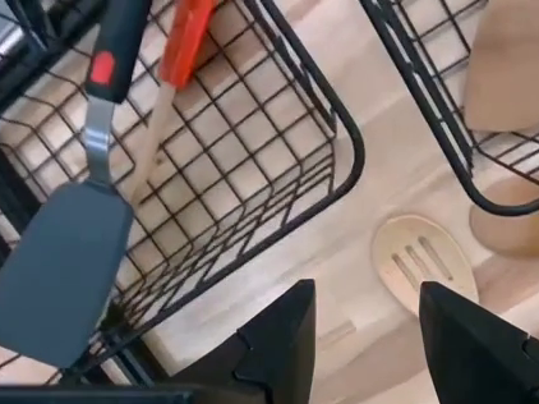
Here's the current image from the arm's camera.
the spatula at column 188, row 40 horizontal offset from tool tip (inches; count right as positive): -4.2
forward gap from the gripper tips along the approach axis to the spatula at column 188, row 40 (inches): 8.2
the turner at column 61, row 251 distance from lens (inches): 11.2
lateral move to align with the turner at column 61, row 251 (inches; use signs: + is right): -7.7
